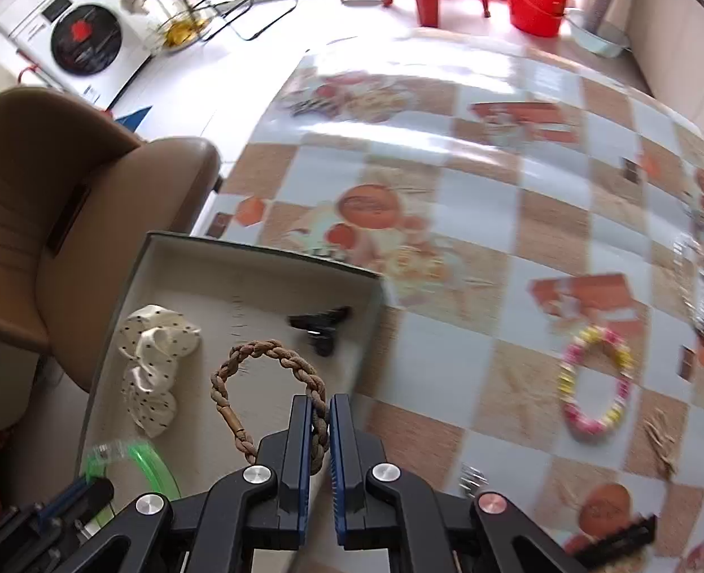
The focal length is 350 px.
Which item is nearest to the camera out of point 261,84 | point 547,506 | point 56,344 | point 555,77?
point 547,506

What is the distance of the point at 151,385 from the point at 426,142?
0.291 m

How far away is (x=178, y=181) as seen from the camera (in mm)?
507

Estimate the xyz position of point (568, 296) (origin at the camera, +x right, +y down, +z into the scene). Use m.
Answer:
(0.159, 0.004, 0.219)

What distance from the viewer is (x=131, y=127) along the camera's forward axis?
133.5cm

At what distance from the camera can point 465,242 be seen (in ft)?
0.812

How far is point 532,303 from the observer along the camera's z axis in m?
0.223

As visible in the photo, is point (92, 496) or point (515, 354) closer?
point (92, 496)

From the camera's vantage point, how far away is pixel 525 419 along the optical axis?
0.198 metres

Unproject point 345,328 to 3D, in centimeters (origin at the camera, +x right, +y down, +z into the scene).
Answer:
(-0.5, 2.9, 23.8)

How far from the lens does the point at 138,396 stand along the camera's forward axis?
0.708ft

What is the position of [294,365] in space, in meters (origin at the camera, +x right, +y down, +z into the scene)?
(-0.022, 0.030, 0.129)

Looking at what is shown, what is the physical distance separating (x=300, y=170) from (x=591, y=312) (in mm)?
266

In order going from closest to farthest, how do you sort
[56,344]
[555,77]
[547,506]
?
1. [547,506]
2. [555,77]
3. [56,344]

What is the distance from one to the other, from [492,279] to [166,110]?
168.9cm

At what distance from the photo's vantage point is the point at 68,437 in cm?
87.0

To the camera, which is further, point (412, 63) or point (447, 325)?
point (412, 63)

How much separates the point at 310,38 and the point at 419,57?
1340 millimetres

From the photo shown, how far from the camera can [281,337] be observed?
24.3cm

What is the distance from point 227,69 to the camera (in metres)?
1.334

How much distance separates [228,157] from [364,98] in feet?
3.122

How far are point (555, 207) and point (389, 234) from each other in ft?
0.464

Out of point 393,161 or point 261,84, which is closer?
point 393,161
